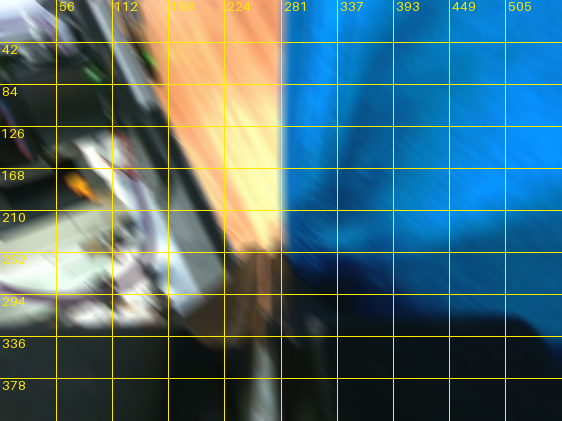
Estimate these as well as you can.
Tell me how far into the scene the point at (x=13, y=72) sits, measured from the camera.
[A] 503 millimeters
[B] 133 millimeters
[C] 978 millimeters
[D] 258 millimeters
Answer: D
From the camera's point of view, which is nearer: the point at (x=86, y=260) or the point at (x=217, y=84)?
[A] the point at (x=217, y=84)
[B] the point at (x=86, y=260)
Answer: A
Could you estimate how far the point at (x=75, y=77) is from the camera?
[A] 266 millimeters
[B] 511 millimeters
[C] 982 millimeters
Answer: A
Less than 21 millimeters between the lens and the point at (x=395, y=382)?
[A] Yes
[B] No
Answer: B
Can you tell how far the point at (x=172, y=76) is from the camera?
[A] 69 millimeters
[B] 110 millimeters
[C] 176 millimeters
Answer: C
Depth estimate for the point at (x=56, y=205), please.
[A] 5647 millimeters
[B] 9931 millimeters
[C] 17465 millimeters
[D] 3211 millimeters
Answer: D
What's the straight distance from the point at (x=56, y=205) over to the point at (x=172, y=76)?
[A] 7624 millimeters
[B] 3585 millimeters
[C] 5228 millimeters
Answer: B
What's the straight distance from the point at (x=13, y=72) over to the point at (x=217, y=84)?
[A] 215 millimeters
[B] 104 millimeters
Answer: A
